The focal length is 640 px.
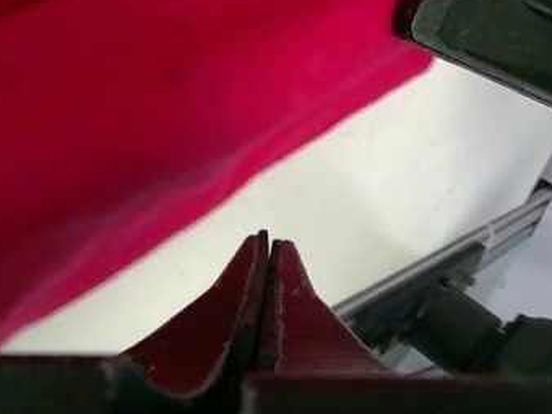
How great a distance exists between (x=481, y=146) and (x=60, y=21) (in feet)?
1.241

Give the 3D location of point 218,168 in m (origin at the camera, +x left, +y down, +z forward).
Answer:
(0.017, -0.012, 0.191)

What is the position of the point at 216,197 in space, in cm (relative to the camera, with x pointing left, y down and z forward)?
(2.0, -0.4, 22.0)

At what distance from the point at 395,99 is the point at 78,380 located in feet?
1.005

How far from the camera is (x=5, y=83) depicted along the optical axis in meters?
0.141

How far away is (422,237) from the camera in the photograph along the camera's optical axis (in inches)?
19.00

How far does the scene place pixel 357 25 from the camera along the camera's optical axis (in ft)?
0.634

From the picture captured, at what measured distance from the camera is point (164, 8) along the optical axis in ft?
0.526

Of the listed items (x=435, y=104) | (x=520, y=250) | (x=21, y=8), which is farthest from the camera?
(x=520, y=250)

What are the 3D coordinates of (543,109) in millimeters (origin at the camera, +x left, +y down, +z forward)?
(-228, -83, 531)

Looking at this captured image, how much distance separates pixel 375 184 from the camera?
0.367m

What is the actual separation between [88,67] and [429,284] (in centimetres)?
41.7

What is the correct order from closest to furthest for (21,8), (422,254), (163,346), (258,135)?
(163,346) < (21,8) < (258,135) < (422,254)

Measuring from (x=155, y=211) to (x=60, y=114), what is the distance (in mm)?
47

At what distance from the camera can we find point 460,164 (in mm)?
454

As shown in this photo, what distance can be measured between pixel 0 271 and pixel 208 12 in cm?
8.3

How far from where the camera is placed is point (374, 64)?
0.706 ft

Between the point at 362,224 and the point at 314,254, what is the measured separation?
1.73 inches

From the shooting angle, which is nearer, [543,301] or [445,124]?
[445,124]

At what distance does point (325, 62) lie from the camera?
195 mm

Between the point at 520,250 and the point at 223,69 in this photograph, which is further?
the point at 520,250

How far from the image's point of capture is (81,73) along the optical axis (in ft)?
0.495
